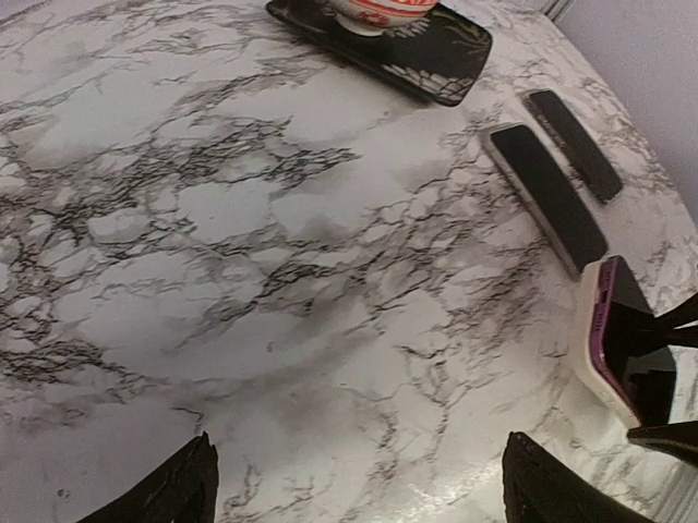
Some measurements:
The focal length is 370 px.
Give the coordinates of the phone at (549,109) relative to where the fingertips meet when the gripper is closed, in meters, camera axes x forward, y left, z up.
(0.254, -0.215, 0.231)
